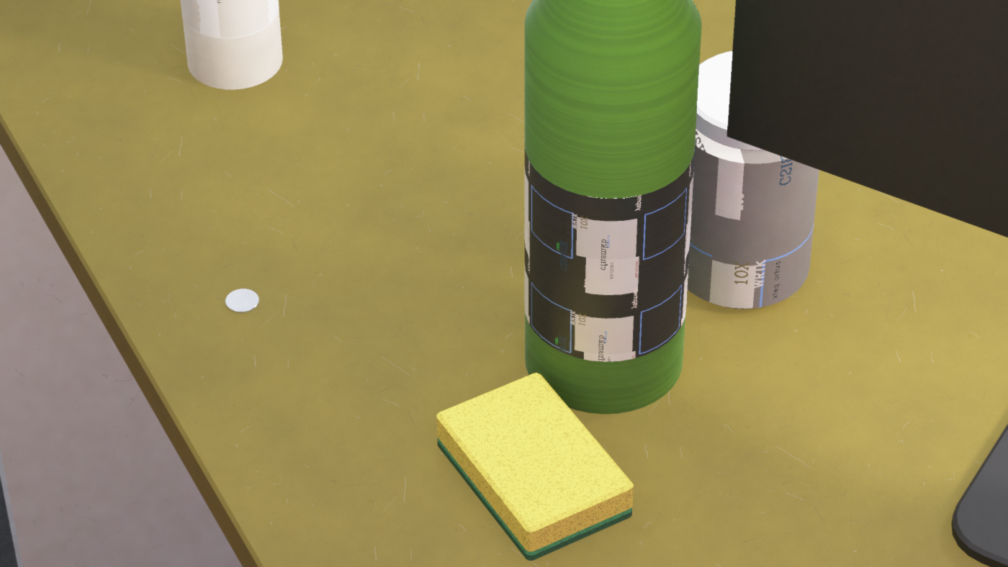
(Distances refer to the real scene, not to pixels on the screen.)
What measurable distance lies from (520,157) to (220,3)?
0.205 m

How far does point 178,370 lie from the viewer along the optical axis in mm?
1472

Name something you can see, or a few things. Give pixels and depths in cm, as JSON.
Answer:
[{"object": "coin", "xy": [242, 301], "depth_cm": 151.1}]

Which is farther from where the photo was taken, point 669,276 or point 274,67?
point 274,67

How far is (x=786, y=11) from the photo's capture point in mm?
1317

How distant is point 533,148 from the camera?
135.2cm

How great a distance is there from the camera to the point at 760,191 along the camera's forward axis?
143.9 cm

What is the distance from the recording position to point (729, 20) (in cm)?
170.6

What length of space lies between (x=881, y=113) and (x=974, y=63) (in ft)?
0.215

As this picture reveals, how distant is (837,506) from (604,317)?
0.158 metres

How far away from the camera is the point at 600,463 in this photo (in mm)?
1385

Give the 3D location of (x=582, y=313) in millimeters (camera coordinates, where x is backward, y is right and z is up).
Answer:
(-1398, 41, -16)

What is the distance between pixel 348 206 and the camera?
157.4 centimetres

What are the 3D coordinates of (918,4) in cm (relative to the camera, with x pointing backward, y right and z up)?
(-127.2, 19.8, 13.4)

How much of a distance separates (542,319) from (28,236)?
1.962 feet

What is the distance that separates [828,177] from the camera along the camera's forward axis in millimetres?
1591

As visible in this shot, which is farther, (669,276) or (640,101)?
(669,276)

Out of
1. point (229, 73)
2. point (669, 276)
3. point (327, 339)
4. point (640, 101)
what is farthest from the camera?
point (229, 73)
